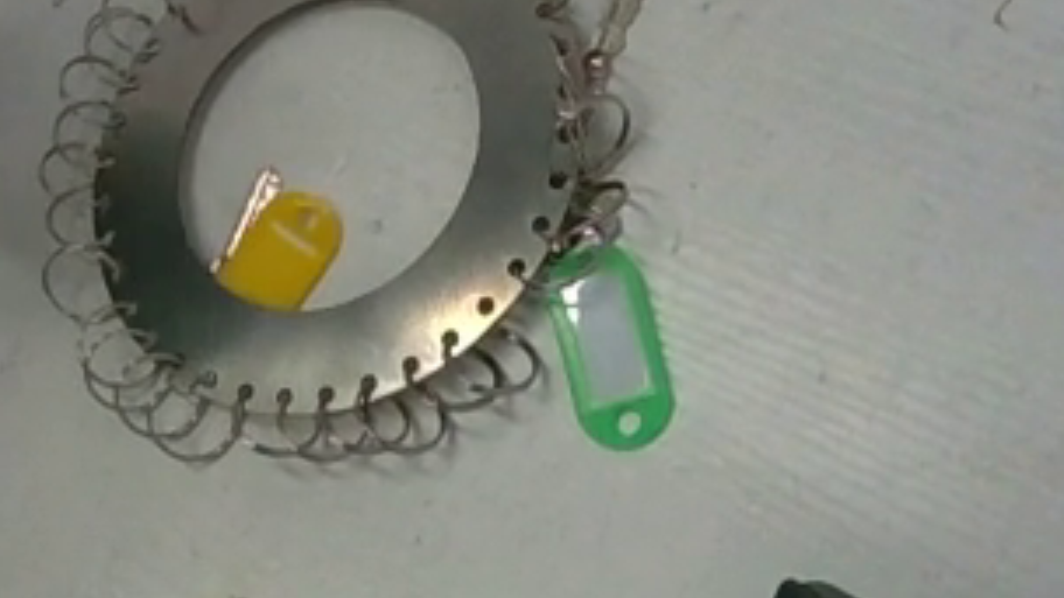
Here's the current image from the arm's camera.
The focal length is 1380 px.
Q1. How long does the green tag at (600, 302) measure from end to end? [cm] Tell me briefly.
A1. I'd guess 4.8 centimetres.

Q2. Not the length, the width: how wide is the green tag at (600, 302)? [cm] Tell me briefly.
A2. Looks like 2.1 centimetres.

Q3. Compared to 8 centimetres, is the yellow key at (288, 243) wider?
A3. No.

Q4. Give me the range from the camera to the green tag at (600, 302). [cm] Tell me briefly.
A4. 31.9 centimetres or so.

